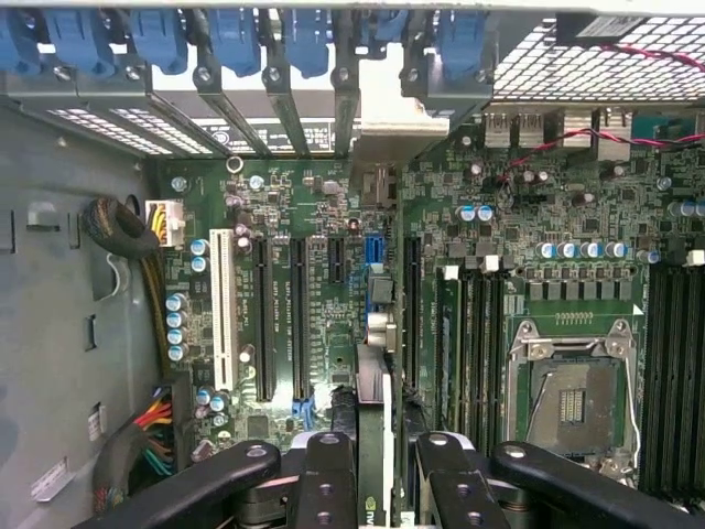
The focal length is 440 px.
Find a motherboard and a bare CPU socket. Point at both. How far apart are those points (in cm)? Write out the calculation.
Motherboard: pixel (297, 219), depth ≈ 23.8 cm
Bare CPU socket: pixel (573, 402), depth ≈ 25.1 cm
Offset in the image plane ≈ 19.0 cm
Depth offset = 25.1 - 23.8 = 1.3 cm
Total distance = sqrt(offset in the image plane^2 + depth offset^2) = sqrt(19.0^2 + 1.3^2) = 19.0 cm
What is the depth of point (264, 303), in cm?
23.9
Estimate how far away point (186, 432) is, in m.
0.230
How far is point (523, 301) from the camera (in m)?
0.246
